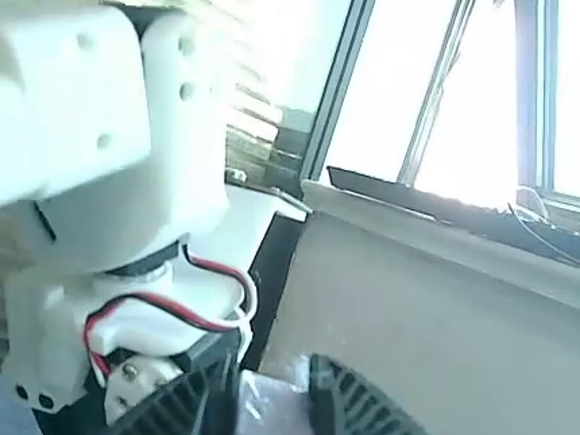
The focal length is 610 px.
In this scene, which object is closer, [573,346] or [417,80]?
[573,346]

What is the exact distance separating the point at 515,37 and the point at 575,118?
16.6cm

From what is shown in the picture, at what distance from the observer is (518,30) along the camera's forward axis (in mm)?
1017

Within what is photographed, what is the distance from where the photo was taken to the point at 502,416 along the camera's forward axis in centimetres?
53.0

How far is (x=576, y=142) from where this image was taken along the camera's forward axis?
3.300 ft

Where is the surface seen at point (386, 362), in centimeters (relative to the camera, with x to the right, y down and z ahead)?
(10.5, 15.7, 65.1)

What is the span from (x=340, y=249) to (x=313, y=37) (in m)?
0.304

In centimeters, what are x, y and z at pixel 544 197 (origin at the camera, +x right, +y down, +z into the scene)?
(44.1, -3.3, 105.9)

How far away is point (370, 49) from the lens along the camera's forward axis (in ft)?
2.785

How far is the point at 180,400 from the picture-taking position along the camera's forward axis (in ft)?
0.356

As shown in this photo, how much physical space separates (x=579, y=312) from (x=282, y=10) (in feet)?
1.776

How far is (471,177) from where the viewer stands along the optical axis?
107.0 cm

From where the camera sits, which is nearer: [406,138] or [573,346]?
[573,346]

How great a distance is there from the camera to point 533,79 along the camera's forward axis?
3.382 ft

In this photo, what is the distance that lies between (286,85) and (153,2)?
0.711 feet

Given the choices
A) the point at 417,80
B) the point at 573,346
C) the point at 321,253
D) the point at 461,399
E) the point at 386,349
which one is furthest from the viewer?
the point at 417,80

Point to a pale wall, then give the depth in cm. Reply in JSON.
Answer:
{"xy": [493, 377], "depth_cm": 54.5}

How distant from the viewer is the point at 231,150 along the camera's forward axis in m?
0.822
